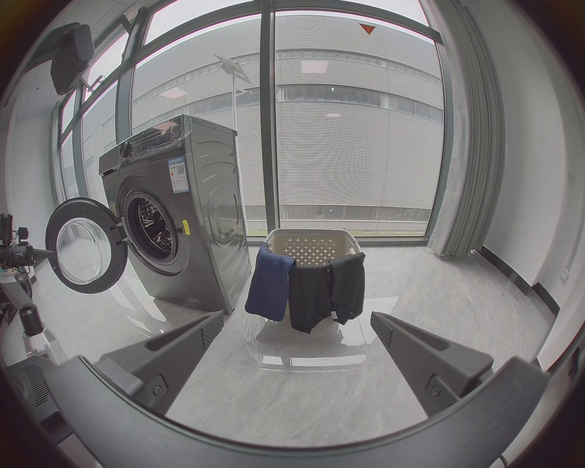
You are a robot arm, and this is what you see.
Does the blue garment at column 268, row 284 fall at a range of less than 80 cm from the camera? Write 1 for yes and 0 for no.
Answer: 1
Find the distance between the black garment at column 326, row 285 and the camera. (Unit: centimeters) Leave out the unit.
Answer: 55.0
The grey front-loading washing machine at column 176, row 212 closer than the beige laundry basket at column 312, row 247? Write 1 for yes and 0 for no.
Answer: 1
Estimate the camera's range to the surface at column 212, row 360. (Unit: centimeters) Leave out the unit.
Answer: 48.4
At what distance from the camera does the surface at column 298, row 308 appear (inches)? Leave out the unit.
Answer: 22.5
